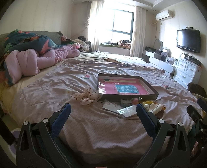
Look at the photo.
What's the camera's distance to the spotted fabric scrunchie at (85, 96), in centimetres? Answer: 29.1 centimetres.
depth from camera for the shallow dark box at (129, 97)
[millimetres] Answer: 316 millimetres.
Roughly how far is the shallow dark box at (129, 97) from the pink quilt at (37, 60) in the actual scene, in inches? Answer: 29.4 inches.
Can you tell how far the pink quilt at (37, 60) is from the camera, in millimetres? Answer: 500 millimetres.
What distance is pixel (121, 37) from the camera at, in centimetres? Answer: 303.3 centimetres.
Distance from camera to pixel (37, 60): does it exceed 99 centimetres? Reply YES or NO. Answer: NO.
